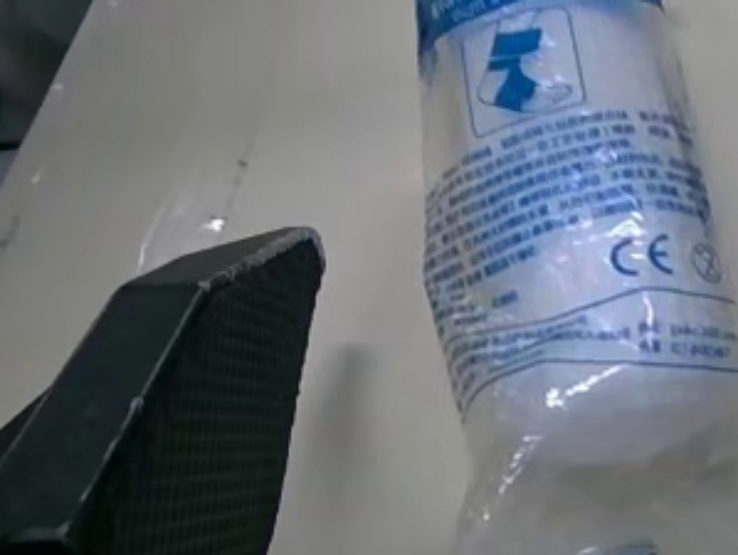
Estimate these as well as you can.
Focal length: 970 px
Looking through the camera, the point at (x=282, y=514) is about 11 cm away.
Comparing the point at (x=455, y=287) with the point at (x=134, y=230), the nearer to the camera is the point at (x=455, y=287).
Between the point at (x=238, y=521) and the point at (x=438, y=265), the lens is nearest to the point at (x=238, y=521).
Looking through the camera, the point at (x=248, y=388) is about 8 cm away.
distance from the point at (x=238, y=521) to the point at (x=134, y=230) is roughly 6 cm
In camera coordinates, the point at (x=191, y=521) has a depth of 7 cm.
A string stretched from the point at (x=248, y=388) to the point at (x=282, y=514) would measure 3 cm.
